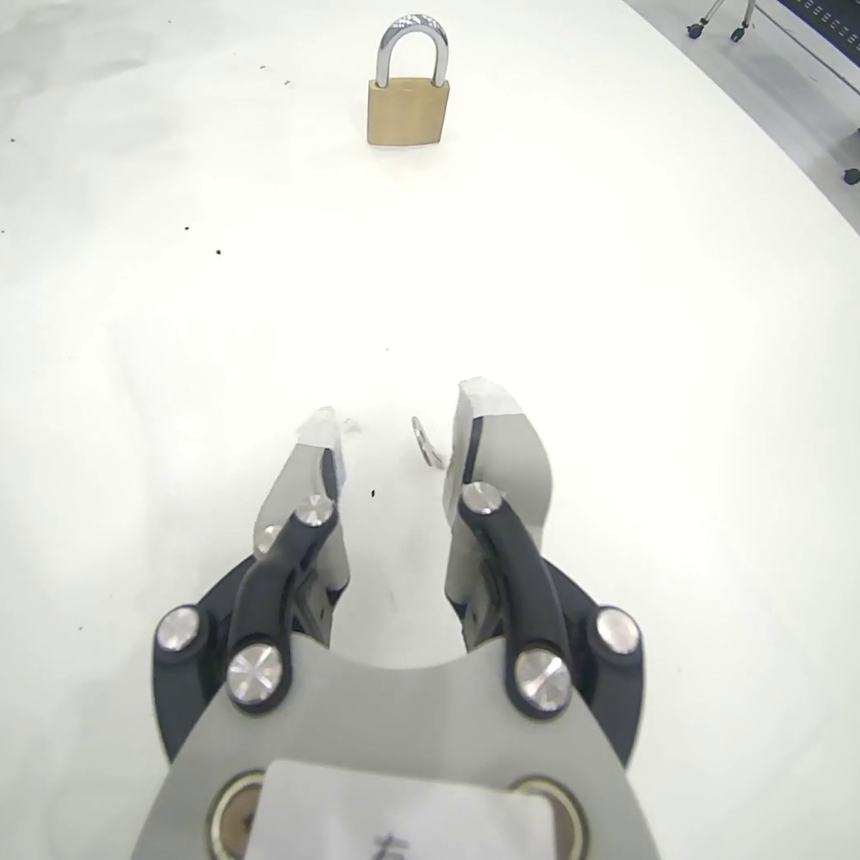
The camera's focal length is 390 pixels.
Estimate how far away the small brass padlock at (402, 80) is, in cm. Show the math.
Real size ≈ 3.9 cm
Edges: (374, 80), (445, 80)
Apparent size = 445 - 374 = 71 px
Depth = focal length · real size / apparent size = 390 · 3.9 / 71 = 21.4 cm
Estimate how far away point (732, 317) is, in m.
0.21
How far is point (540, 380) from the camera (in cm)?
18.2
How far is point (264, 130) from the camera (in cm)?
23.3
